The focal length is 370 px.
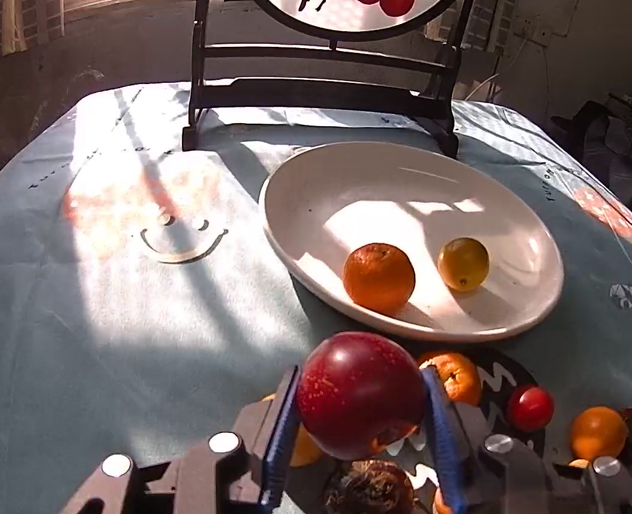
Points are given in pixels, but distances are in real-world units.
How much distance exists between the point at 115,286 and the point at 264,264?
113mm

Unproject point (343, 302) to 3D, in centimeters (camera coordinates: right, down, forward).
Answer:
(1.5, 2.6, 20.5)

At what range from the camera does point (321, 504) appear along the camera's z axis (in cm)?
15.2

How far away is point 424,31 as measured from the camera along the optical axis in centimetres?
83.5

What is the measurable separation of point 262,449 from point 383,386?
37 mm

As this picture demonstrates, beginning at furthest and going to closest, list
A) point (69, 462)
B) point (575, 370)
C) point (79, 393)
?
1. point (575, 370)
2. point (79, 393)
3. point (69, 462)

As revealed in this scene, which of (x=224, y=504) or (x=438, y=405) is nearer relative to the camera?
(x=224, y=504)

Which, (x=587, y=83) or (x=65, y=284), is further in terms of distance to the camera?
(x=587, y=83)

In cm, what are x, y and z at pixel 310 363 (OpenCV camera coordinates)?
(-0.2, 3.1, 10.4)

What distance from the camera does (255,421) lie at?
0.09 meters

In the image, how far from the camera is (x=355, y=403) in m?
0.09

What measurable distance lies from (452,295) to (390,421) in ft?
0.61

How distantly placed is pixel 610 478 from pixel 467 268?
20.6 centimetres

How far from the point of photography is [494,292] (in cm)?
26.5

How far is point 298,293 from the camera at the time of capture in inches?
9.92

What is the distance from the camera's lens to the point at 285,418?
0.09m

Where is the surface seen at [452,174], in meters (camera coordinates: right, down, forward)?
(0.145, -0.091, 0.374)

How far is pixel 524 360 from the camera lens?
0.23 m

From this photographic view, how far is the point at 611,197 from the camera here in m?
0.46

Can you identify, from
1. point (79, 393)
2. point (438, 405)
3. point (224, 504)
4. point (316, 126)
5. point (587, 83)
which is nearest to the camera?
point (224, 504)

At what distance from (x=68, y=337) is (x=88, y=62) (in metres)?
1.04

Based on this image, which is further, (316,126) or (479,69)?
(479,69)

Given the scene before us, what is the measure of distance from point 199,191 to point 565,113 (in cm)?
144.1
